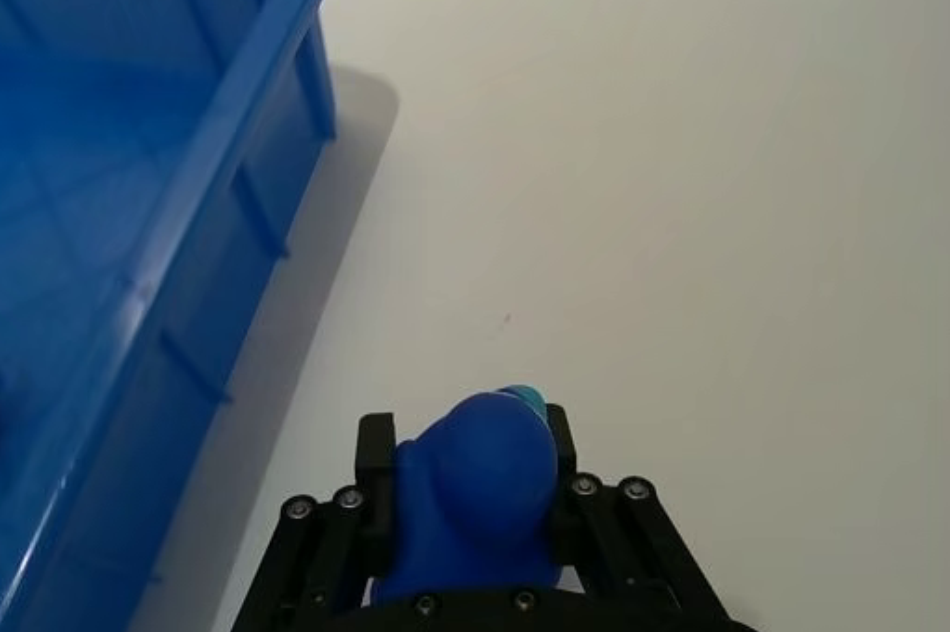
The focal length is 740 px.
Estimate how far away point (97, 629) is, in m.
0.16
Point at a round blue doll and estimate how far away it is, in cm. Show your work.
Position in the image: (471, 493)
Opposite edges: (398, 492), (554, 489)
Apparent size = √((554 − 398)² + (492 − 489)²) = 156 px
True size ≈ 3.2 cm
Distance = focal length × true size ÷ apparent size = 740 × 3.2 ÷ 156 = 15.2 cm
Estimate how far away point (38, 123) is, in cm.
25.1
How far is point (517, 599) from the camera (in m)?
0.12
